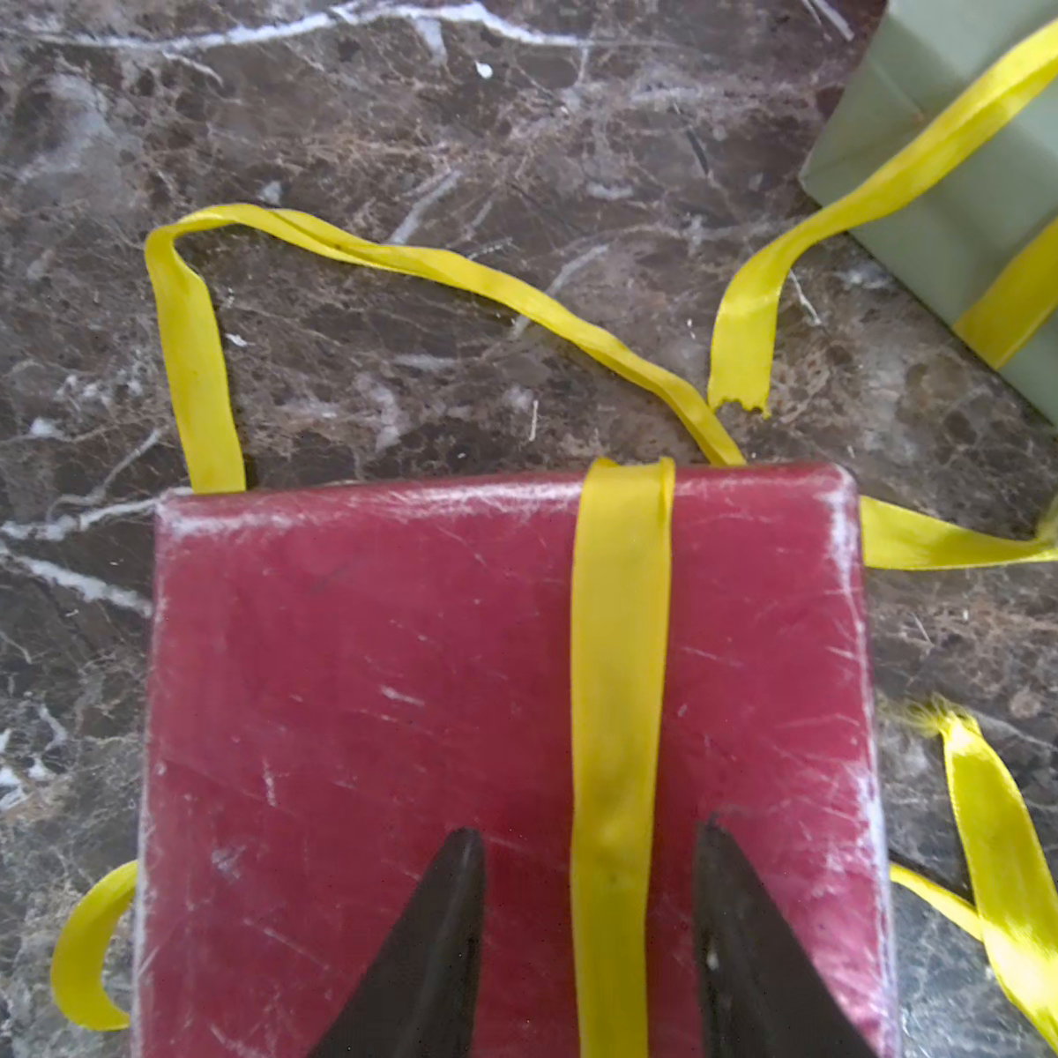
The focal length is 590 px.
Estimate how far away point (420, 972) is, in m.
0.067
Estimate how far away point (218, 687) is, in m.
0.105
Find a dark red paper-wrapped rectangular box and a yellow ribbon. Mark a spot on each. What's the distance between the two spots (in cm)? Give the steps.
Dark red paper-wrapped rectangular box: pixel (360, 637), depth ≈ 10.5 cm
Yellow ribbon: pixel (619, 582), depth ≈ 10.2 cm
Difference across the image ≈ 4.7 cm
Depth difference = 10.5 - 10.2 = 0.3 cm
Total distance = √(difference across the image² + depth difference²) = √(4.7² + 0.3²) = 4.7 cm
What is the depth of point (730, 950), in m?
0.073
